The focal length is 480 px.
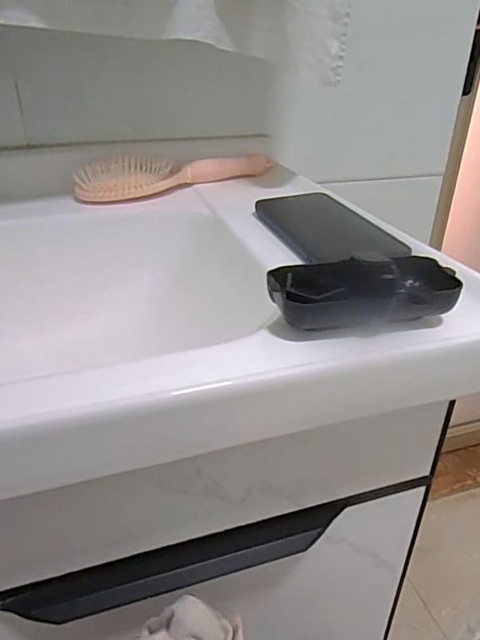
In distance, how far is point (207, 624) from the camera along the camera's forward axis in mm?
256

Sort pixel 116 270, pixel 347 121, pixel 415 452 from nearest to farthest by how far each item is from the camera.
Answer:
1. pixel 415 452
2. pixel 116 270
3. pixel 347 121

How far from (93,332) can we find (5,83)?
0.286 meters

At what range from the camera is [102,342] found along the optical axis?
0.536 metres

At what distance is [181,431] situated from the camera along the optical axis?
0.743 feet

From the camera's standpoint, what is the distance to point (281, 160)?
654 millimetres

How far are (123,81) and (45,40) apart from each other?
102mm

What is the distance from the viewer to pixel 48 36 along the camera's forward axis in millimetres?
538

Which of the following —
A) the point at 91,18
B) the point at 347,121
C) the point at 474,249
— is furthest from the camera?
the point at 474,249

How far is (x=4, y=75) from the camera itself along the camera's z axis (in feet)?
1.702

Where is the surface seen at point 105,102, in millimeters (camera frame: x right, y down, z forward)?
(-170, -275, 610)

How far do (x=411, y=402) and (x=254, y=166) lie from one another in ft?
1.341

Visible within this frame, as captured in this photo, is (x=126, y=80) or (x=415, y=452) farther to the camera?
(x=126, y=80)

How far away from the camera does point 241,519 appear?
31.2 cm

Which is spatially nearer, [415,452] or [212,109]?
[415,452]

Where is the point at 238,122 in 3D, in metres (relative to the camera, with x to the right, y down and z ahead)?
(-0.003, -0.278, 0.680)

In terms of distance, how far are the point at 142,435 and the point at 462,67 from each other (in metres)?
0.696

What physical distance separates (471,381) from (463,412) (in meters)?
1.075

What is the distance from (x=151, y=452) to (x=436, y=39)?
0.657 meters

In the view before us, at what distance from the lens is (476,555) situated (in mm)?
1009

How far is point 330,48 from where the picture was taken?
45.0 centimetres

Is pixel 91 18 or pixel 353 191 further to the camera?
pixel 353 191

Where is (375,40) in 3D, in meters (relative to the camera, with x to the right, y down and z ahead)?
(0.172, -0.355, 0.612)
